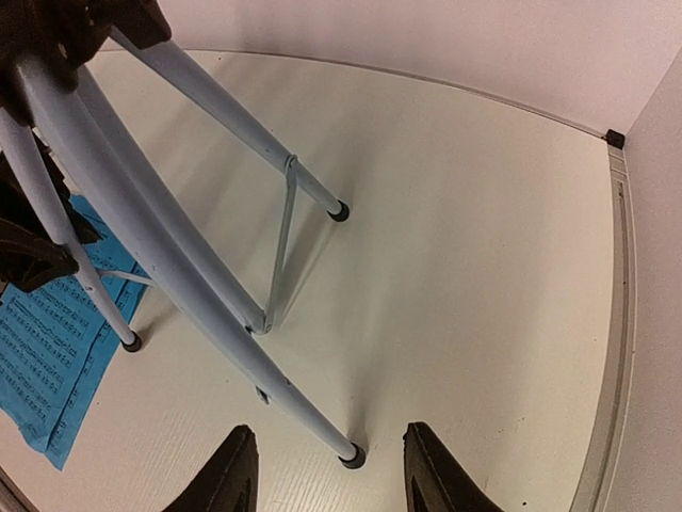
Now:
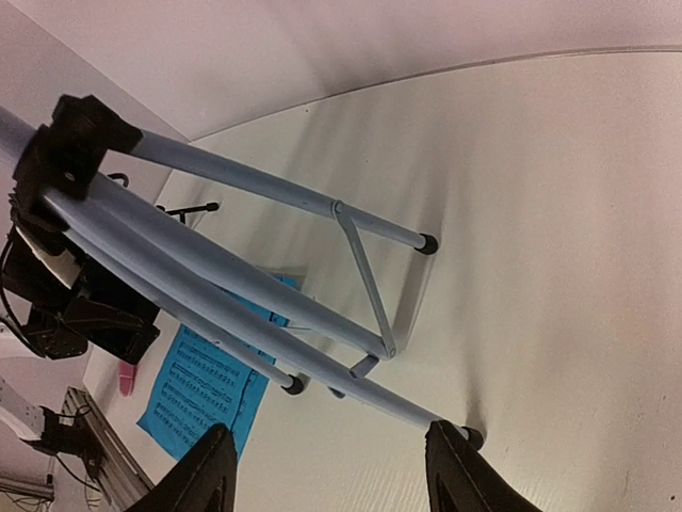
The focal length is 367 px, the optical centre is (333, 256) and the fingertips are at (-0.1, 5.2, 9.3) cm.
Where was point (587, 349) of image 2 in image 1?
[462, 370]
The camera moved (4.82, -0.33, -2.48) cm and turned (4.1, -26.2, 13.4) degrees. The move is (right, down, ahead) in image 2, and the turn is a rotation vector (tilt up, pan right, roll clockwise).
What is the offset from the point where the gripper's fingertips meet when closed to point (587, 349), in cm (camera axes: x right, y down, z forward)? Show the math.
Match in image 1: (462, 370)
Lens distortion: too large to triangulate
Depth ≈ 23.4 cm
Right of the camera ≈ 19.9 cm
Down from the camera ≈ 7.3 cm
From the fingertips = (right, down, depth) - fingertips = (19.9, 7.3, 23.4) - (-0.1, 5.2, 9.3) = (20.0, 2.1, 14.1) cm
Is that point where the fingertips would close? no
